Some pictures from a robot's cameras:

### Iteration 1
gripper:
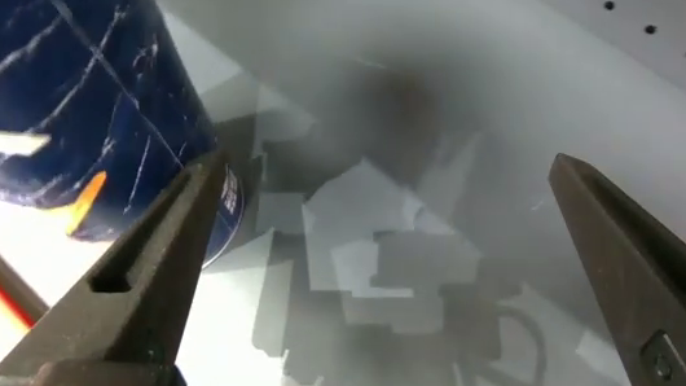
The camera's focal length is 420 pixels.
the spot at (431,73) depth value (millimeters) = 244
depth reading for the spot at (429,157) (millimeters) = 221
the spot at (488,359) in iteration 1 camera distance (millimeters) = 184

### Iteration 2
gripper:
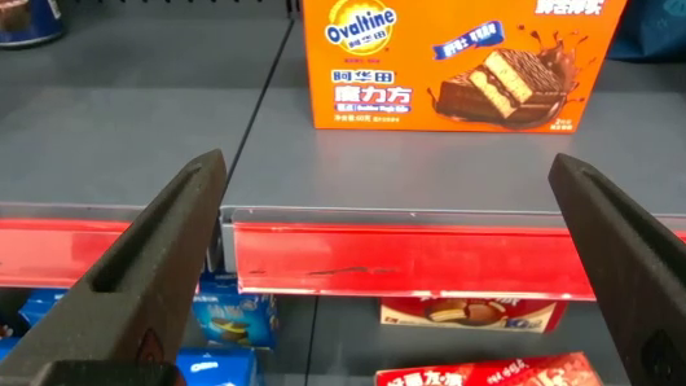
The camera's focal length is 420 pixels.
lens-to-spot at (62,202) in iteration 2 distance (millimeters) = 248
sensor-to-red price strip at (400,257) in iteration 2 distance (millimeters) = 234

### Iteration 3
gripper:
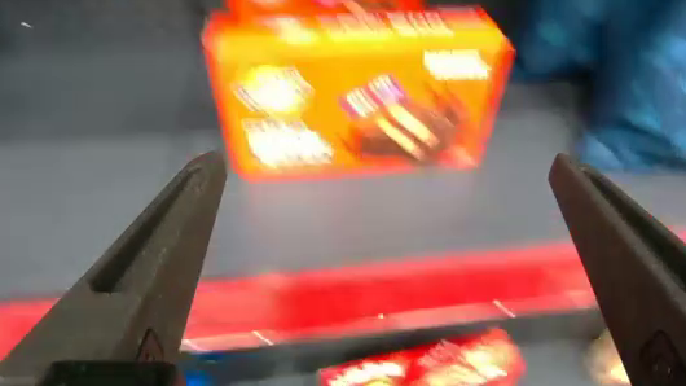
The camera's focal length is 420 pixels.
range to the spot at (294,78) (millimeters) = 259

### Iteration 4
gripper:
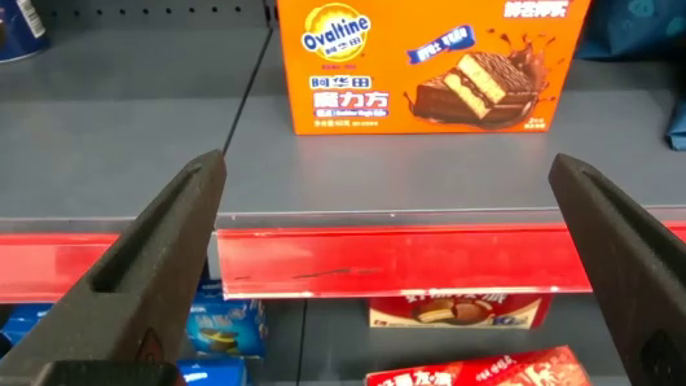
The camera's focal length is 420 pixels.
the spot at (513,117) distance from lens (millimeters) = 281
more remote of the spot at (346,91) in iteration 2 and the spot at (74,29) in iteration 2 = spot at (74,29) in iteration 2
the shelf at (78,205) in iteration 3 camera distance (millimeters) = 295
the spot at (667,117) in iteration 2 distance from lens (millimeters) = 291
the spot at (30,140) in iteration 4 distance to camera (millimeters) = 311
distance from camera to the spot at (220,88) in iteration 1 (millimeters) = 226
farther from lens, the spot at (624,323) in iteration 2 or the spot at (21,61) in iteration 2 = spot at (21,61) in iteration 2
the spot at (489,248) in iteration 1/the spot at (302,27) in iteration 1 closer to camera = spot at (489,248) in iteration 1
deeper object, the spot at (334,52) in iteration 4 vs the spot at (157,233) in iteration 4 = spot at (334,52) in iteration 4
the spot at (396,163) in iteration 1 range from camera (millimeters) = 218
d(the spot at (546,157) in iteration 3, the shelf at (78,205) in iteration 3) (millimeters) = 347
